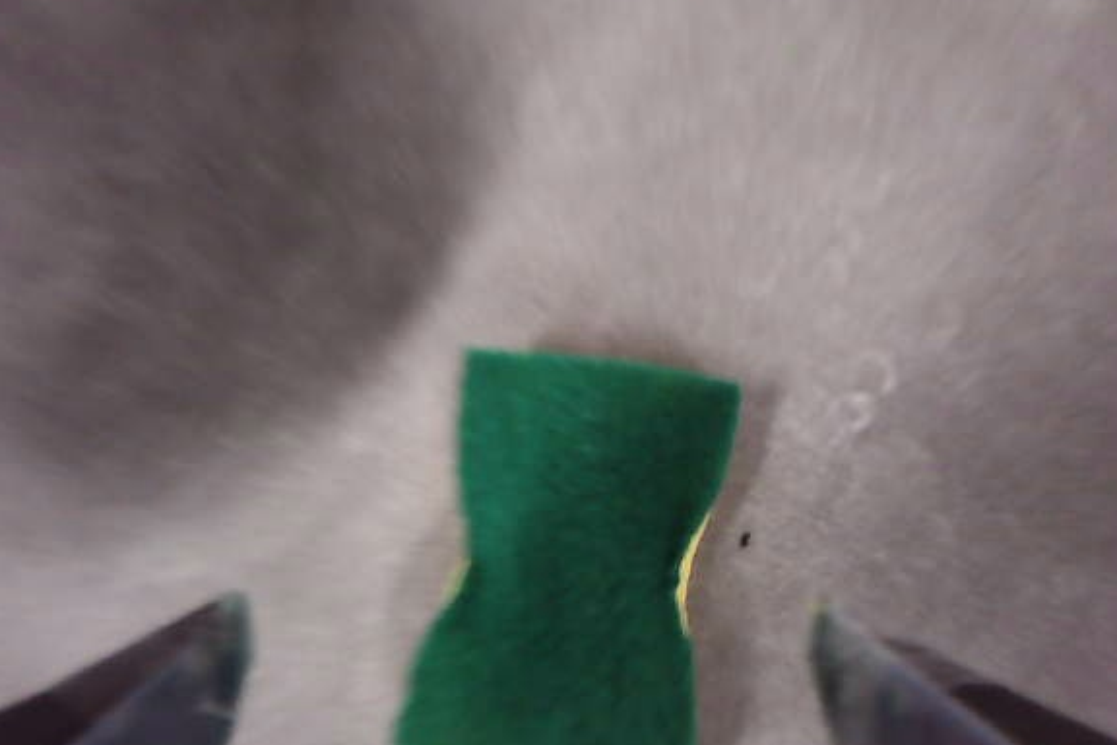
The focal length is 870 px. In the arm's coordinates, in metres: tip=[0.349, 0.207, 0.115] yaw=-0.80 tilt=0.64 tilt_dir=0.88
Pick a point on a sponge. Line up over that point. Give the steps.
Sponge: at (576, 586)
Going straight down, the gripper lands at: (554, 638)
Offset right in the picture ≈ 0.005 m
Offset up in the picture ≈ 0.011 m
Picture right, in the arm's axes = (cos(yaw), sin(yaw)) = (cos(-0.80), sin(-0.80)) = (0.697, -0.717)
Picture up, in the arm's axes = (-sin(yaw), cos(yaw)) = (0.717, 0.697)
Move = offset right × picture right + offset up × picture up = 0.005 × (0.697, -0.717) + 0.011 × (0.717, 0.697) = (0.011, 0.004) m
Goal = tip + move = (0.349, 0.207) + (0.011, 0.004) = (0.360, 0.211) m
Distance to move = √(0.011² + 0.004²) = 0.012 m
Lined up already (within 0.02 m)? 0.012 < 0.02, so yes
